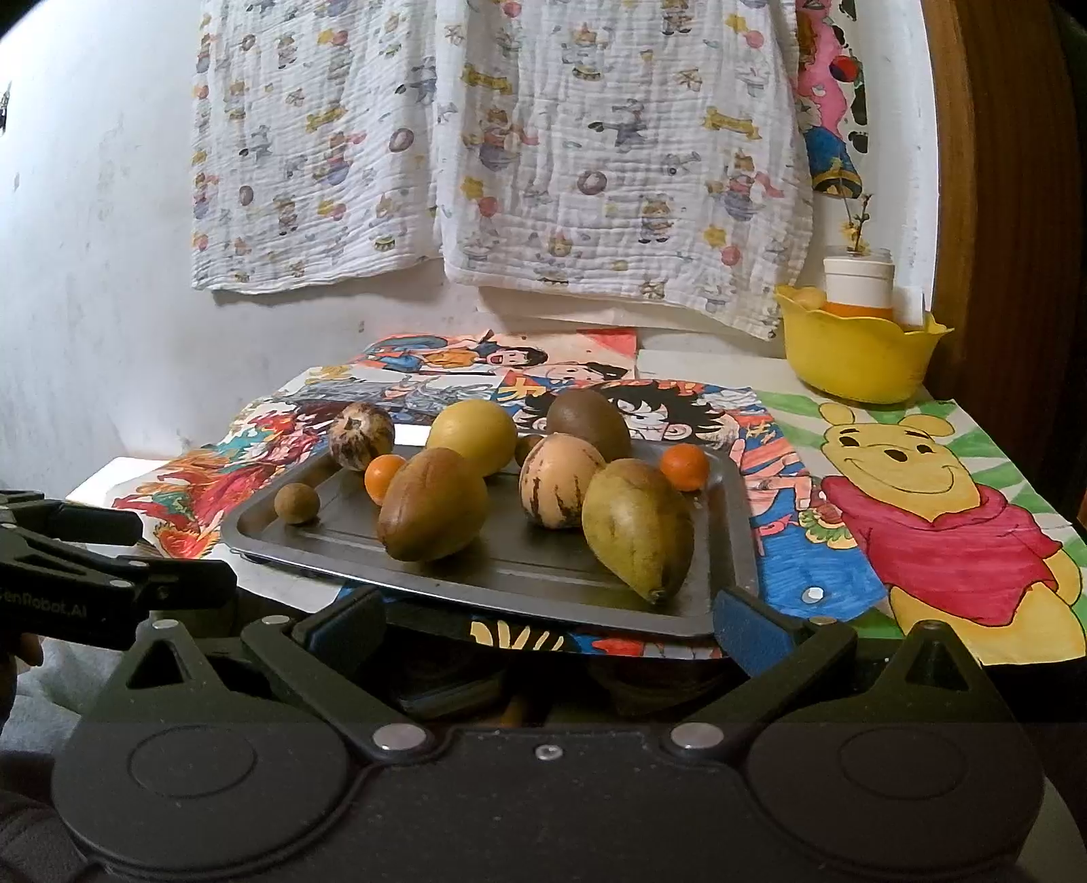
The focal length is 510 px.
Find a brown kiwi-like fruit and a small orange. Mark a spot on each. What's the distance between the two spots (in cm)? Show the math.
Brown kiwi-like fruit: at (586, 415), depth ~ 33.1 cm
Small orange: at (685, 464), depth ~ 32.1 cm
Difference in the image plane ~ 7.1 cm
Depth difference = 33.1 - 32.1 = 1.0 cm
Distance = sqrt(difference in the image plane**2 + depth difference**2) = sqrt(7.1**2 + 1.0**2) = 7.2 cm
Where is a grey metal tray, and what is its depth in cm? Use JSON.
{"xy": [522, 568], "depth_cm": 26.3}
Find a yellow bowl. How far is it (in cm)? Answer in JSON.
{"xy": [866, 360], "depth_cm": 42.5}
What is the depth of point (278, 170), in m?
0.609
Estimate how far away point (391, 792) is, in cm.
4.6
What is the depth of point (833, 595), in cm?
19.5
